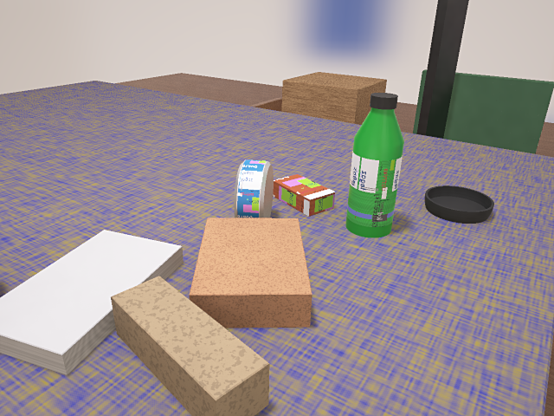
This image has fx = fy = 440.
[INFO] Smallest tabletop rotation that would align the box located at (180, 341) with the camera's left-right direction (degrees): 46 deg
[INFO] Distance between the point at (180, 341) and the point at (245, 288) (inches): 3.2 inches
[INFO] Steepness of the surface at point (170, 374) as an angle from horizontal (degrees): 90 deg
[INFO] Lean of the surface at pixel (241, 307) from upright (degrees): 0 deg
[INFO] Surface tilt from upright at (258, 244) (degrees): 90 deg
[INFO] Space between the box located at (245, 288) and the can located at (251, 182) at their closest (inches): 0.3 inches
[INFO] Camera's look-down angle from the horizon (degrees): 25 deg
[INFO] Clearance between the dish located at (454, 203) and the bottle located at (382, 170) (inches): 2.8 inches
